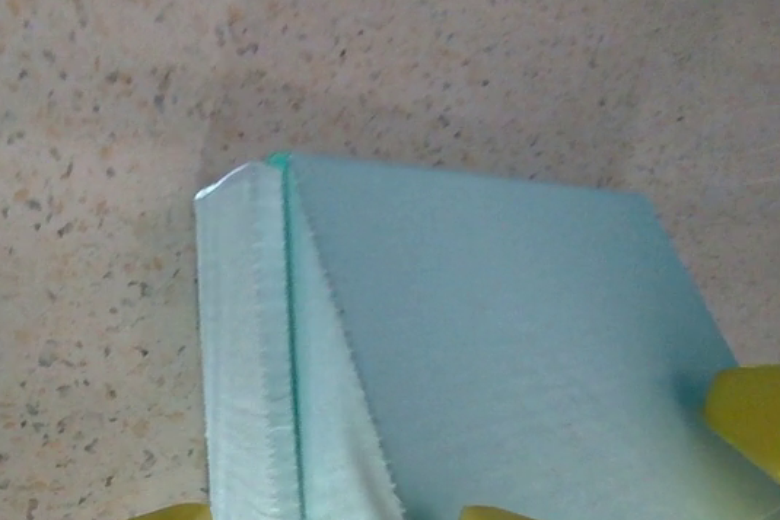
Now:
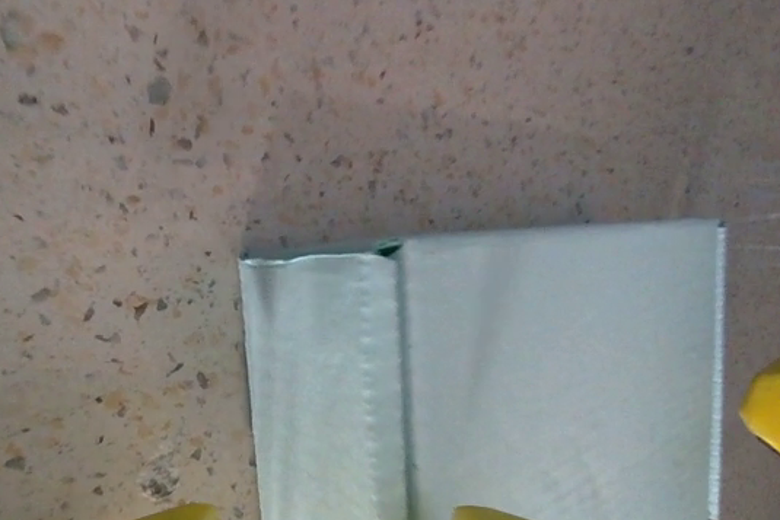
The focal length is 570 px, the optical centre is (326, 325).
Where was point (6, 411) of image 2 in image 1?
out of view
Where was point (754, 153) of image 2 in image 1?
[700, 64]
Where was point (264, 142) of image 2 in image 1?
[20, 60]
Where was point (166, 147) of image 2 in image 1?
out of view
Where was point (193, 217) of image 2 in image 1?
out of view
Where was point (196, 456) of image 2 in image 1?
out of view
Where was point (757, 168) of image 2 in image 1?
[706, 80]
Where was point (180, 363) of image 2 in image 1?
out of view
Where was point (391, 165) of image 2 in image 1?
[182, 80]
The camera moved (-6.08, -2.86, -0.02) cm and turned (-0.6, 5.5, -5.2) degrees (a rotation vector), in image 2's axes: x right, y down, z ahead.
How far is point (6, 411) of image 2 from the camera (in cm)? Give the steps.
Match in image 1: out of view, so can't triangulate
Depth by eye ≈ 9.1 cm
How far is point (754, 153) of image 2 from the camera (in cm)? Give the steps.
Match in image 1: (700, 64)
Lens distortion: small
With the camera's turn undone = (700, 64) rotated by (0.6, -5.5, 5.2) degrees = (648, 103)
Shift in x = 648 - 754 = -106 px
Pixels from centre = 648 - 326 = 322 px
Depth = (focal length * move right - pixels from centre * move ahead) / shift = (570 * (-6.08) - 322 * (-0.02)) / (-106) = (-3465.6 - (-6.44)) / (-106) = -3459.16 / (-106) = 32.6 cm
